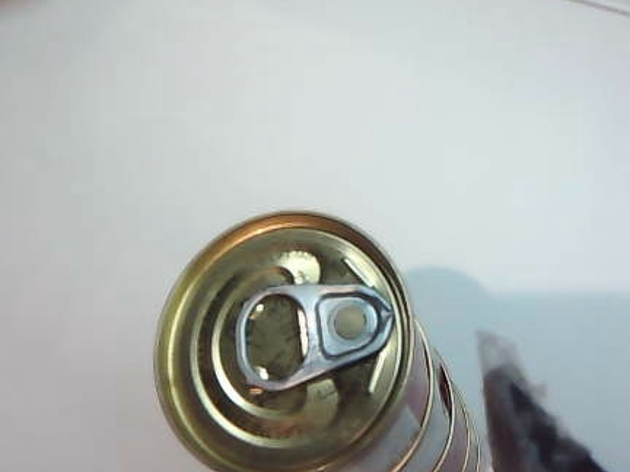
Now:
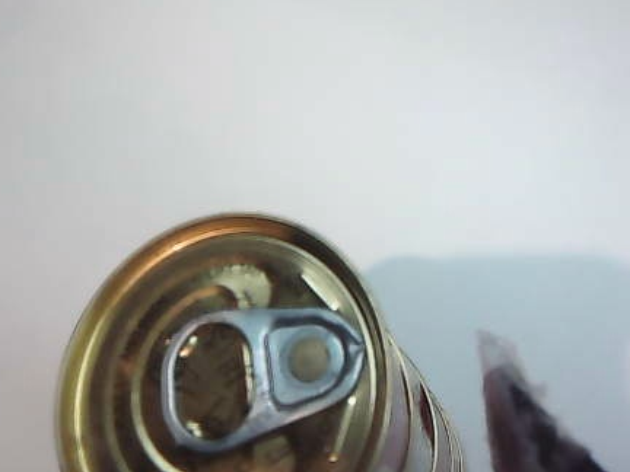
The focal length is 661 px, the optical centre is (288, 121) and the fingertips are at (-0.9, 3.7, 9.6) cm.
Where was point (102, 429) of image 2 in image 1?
[189, 372]
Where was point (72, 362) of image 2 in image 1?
[166, 319]
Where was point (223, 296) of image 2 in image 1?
[283, 274]
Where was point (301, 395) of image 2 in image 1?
[344, 348]
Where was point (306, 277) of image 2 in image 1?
[348, 261]
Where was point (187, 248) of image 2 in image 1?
[255, 237]
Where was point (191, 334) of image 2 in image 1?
[258, 302]
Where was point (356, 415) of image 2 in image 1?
[386, 364]
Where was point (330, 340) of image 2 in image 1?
[366, 308]
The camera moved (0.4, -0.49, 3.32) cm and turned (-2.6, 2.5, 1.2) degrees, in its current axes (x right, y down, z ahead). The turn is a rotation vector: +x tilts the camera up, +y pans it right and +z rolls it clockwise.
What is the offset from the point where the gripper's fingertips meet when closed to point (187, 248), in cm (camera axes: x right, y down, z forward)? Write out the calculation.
Match in image 1: (255, 237)
Lens distortion: small
Corrected for the turn = (255, 237) rotated by (2.6, -2.5, -1.2) degrees = (228, 208)
Disparity in x = 228 − 187 = 41 px
Pixels from centre = 228 − 288 = -60 px
Depth = (focal length × move right − pixels from centre × move ahead) / disparity = (661 × 0.4 − (-60) × 3.32) / 41 = (264.4 − (-199.2)) / 41 = 463.6 / 41 = 11.3 cm
Right of the camera = (x − centre x) × depth / focal length = (187 − 288) × 11.3 / 661 = -1.7 cm
Down from the camera = (y − centre y) × depth / focal length = (248 − 121) × 11.3 / 661 = 2.2 cm
From the fingertips = (right, down, depth) − fingertips = (-1.7, 2.2, 11.3) − (-0.9, 3.7, 9.6) = (-0.8, -1.5, 1.7) cm
Between the fingers? no
